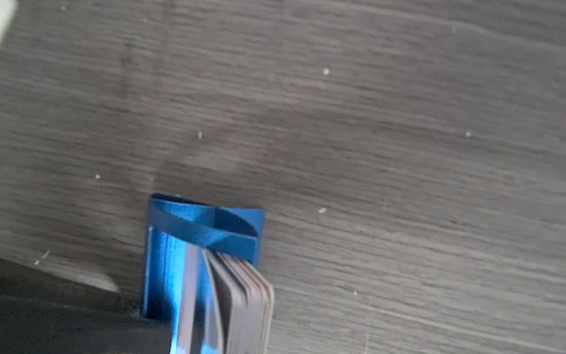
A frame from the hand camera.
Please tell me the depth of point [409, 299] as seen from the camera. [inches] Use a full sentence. Measured from the camera, point [409, 299] is 6.0 inches away.
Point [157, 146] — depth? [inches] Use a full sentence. Measured from the camera, point [157, 146] is 5.7 inches away.
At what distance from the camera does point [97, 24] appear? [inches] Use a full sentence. Point [97, 24] sits 5.5 inches from the camera.
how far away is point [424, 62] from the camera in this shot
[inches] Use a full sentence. Measured from the camera, point [424, 62] is 5.7 inches away.
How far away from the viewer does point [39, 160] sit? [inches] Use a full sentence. The z-distance from the camera to point [39, 160] is 5.6 inches.
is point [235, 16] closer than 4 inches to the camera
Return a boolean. false
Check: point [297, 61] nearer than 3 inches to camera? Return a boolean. false
